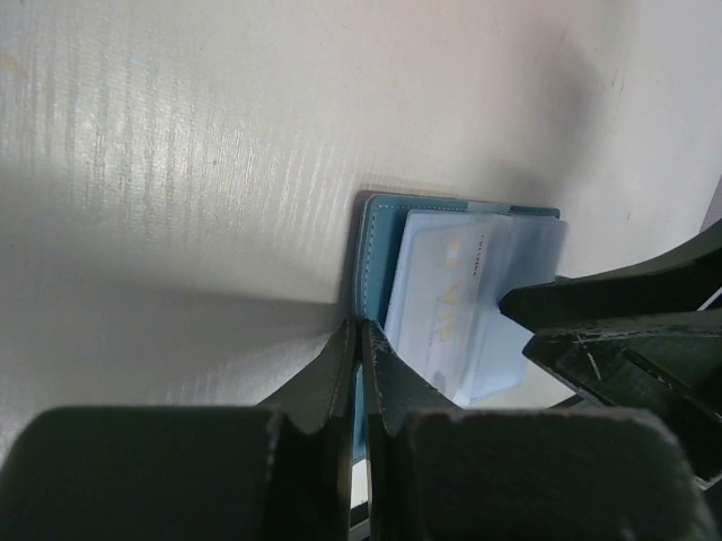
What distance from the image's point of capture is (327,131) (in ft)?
0.41

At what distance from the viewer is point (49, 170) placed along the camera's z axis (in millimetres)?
85

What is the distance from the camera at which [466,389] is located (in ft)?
0.72

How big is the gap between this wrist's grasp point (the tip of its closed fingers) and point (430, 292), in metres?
0.04

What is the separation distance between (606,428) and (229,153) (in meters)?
0.10

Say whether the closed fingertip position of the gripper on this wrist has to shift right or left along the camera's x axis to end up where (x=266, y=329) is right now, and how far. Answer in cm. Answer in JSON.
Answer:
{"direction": "left", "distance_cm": 2.5}

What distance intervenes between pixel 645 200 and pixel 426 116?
32.4 centimetres

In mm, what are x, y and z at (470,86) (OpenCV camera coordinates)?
(44, -73, 163)

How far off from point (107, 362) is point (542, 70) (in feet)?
0.67

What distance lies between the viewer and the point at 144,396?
113 mm

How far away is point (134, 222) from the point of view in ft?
0.32

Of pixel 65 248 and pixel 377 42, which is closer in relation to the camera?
pixel 65 248

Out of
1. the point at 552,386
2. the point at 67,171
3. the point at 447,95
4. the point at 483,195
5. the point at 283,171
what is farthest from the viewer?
the point at 552,386

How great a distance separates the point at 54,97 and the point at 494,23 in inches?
5.86

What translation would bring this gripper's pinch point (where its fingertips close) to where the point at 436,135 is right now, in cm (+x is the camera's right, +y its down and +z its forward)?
(3.1, -7.0, 0.9)

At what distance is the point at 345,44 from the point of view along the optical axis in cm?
12.1

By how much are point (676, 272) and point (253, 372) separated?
0.610ft

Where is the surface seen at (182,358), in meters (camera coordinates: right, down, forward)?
(-0.046, 0.021, 0.117)

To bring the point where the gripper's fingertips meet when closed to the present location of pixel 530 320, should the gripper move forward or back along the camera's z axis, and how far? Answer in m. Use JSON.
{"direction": "forward", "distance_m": 0.057}

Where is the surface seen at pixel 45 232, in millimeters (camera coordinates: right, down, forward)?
(-62, -10, 87)

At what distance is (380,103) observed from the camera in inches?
5.36

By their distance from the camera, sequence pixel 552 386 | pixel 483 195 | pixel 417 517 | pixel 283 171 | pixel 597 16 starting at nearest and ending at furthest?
pixel 417 517, pixel 283 171, pixel 483 195, pixel 597 16, pixel 552 386

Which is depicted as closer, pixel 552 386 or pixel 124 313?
pixel 124 313

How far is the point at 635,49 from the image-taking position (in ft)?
0.85

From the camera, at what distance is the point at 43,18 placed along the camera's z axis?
0.08 meters

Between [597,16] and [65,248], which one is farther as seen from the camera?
[597,16]

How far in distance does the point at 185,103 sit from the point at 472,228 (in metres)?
0.12
